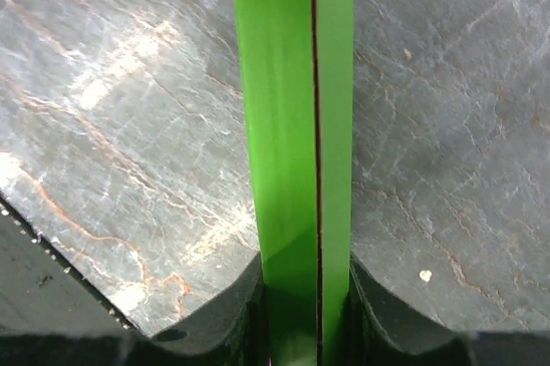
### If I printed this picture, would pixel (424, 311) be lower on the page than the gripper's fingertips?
yes

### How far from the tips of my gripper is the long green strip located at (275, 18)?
approx 9.1 centimetres

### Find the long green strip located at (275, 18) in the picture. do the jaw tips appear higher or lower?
lower

